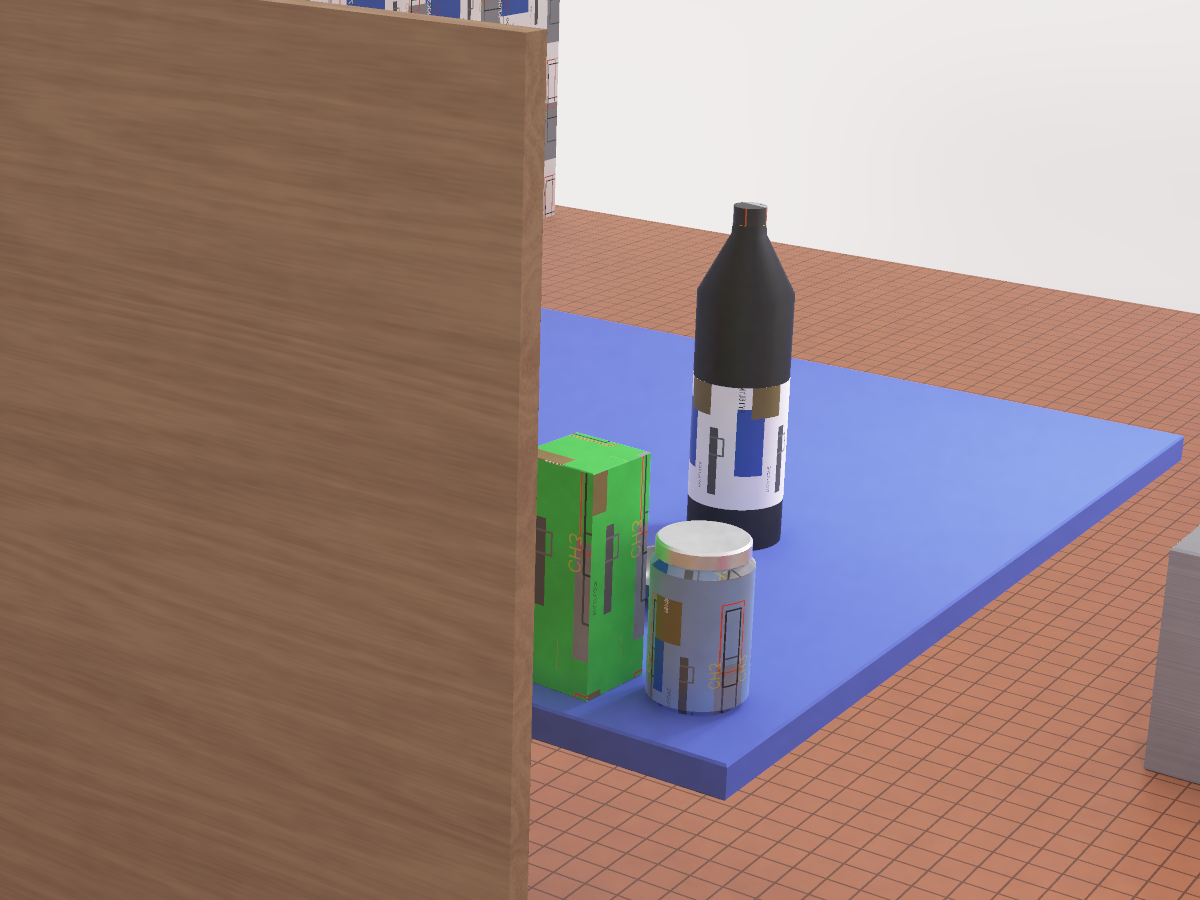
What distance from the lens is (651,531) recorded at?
203.3cm

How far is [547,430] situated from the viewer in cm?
231.3

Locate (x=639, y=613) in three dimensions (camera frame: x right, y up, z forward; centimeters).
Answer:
(3.1, -12.8, 170.4)

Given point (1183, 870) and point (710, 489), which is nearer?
point (710, 489)

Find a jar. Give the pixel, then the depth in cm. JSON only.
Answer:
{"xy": [700, 617], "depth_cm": 162.6}

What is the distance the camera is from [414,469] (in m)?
1.294

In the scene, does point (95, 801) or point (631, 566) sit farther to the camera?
point (631, 566)

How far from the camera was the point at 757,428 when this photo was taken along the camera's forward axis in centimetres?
195.5

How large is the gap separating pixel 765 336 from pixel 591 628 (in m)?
0.391

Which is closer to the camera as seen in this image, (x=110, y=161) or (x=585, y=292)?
(x=110, y=161)

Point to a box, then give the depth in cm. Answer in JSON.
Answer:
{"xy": [590, 564], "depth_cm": 163.8}

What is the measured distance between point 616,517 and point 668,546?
0.163ft

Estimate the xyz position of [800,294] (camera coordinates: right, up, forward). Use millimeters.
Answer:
(578, 448, 6296)

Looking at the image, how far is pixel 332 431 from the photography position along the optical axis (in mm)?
1322

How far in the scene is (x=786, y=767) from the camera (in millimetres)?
3425

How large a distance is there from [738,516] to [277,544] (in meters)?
0.690

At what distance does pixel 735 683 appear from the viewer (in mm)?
1654

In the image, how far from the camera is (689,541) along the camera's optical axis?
163.7 centimetres

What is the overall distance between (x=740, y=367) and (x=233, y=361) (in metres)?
0.680
